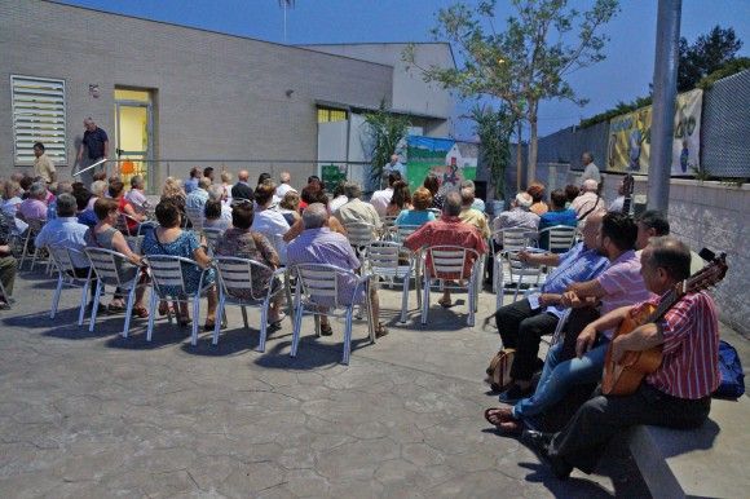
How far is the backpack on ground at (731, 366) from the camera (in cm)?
375.6
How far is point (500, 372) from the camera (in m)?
4.969
